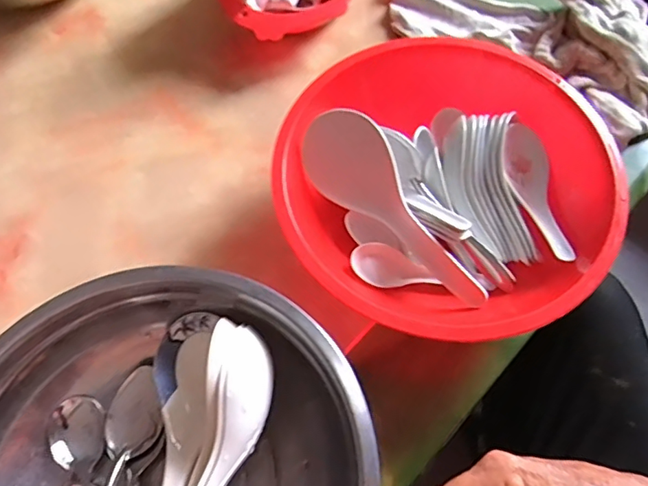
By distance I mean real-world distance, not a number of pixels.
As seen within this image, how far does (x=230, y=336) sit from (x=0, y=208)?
26.1cm

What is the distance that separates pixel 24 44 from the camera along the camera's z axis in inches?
21.73

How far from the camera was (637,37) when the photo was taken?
47.5 cm

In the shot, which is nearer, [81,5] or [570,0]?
[570,0]

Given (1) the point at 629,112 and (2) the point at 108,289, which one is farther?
(1) the point at 629,112

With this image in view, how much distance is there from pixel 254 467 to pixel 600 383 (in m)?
0.293

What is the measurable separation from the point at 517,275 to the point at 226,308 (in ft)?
0.713

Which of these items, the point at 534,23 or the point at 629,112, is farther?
the point at 534,23

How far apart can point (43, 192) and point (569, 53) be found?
0.490 m

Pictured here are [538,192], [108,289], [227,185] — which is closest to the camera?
[108,289]

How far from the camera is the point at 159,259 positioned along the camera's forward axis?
0.443 metres

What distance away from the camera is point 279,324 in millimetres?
356

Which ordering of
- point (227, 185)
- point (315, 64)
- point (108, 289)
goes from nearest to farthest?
point (108, 289)
point (227, 185)
point (315, 64)

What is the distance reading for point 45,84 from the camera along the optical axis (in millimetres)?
526

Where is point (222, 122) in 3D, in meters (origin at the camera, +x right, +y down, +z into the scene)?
(-0.093, -0.112, 0.503)

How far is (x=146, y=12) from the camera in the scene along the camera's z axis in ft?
1.841

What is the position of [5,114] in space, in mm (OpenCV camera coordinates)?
(-294, -119, 511)

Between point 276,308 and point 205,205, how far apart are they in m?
0.154

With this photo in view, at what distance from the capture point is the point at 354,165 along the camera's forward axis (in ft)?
1.317

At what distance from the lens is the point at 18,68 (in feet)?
1.762

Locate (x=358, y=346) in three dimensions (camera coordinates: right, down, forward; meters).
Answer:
(0.027, 0.081, 0.415)

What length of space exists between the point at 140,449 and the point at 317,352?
14.5 cm

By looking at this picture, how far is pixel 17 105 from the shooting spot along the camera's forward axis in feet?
1.692
